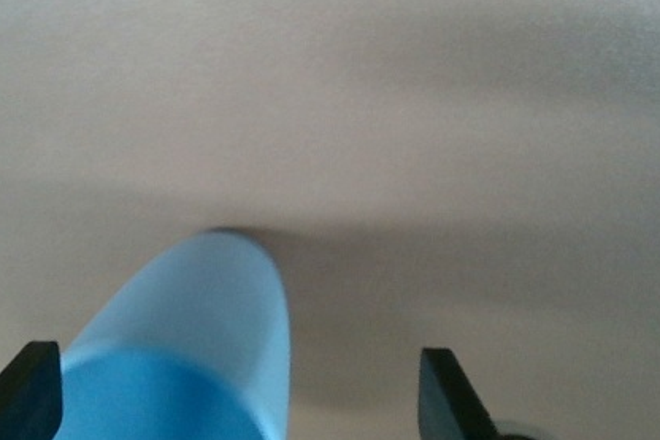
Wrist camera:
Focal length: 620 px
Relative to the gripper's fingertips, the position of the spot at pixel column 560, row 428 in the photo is lower.
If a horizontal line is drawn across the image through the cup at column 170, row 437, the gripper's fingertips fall above it.
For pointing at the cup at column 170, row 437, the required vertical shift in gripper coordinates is down.
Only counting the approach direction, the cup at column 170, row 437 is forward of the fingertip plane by 5.8cm.
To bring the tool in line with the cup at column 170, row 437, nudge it left.
